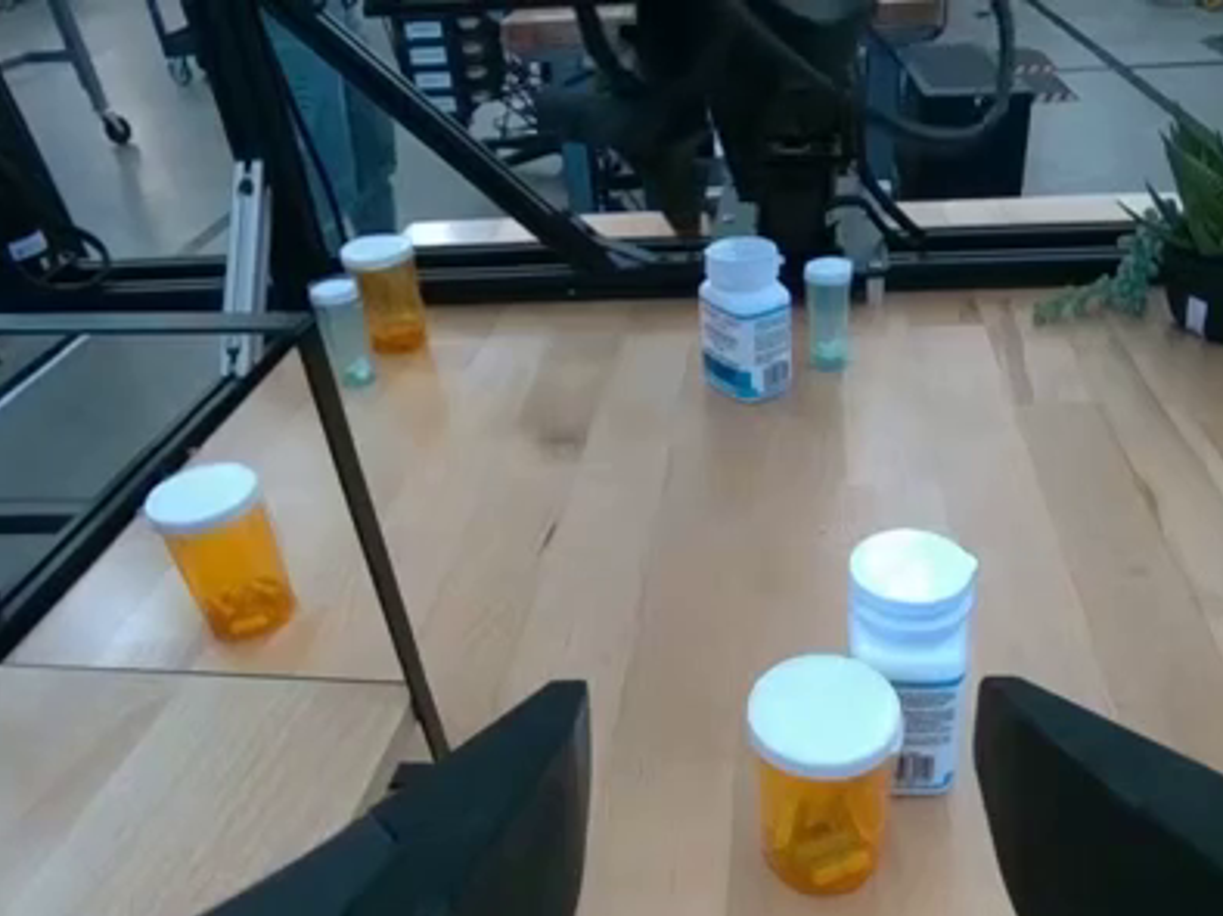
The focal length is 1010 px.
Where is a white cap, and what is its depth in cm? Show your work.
Location: (824, 715)
Endpoints: (749, 717), (901, 717)
Apparent span = 901 - 749 = 152 px
Physical span ≈ 4.4 cm
Distance from the camera = focal length × physical span / apparent span = 1010 × 4.4 / 152 = 29.2 cm
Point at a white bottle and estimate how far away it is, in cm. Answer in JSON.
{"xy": [914, 569], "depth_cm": 31.8}
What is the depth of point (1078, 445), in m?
0.527
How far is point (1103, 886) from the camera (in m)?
0.082
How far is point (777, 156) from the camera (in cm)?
66.0
